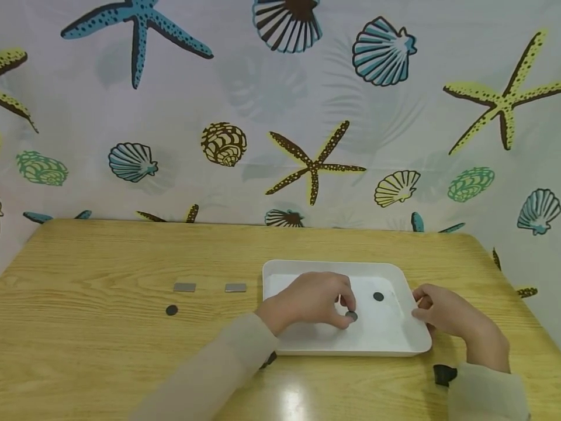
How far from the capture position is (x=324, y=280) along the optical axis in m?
0.470

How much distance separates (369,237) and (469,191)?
232mm

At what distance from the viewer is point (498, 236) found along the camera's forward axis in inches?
27.62

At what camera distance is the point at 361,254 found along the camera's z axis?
68.4 centimetres

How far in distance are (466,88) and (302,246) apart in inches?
17.05

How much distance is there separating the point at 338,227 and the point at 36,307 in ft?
2.004

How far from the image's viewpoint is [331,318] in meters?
0.452

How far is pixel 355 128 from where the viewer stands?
21.63 inches

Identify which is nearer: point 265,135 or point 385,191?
point 265,135

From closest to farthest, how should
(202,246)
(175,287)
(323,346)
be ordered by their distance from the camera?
(323,346) → (175,287) → (202,246)

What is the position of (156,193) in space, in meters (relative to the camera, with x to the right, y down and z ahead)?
(-0.260, -0.040, 0.644)

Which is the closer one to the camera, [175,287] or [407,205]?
[175,287]

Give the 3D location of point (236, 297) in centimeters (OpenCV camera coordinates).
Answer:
(-8.1, 17.7, 57.0)

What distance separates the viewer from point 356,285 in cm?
61.7

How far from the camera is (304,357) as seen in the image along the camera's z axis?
49.8 cm

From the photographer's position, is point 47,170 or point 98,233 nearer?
point 47,170

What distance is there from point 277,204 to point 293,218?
61 millimetres

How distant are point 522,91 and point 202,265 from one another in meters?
0.649

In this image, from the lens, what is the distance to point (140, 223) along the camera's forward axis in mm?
701

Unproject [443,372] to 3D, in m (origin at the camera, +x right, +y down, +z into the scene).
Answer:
(0.227, 0.250, 0.441)

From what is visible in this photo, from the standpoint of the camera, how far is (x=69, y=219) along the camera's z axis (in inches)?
26.95

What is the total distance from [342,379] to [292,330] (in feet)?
0.347

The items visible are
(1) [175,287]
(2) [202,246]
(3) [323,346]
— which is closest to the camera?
(3) [323,346]
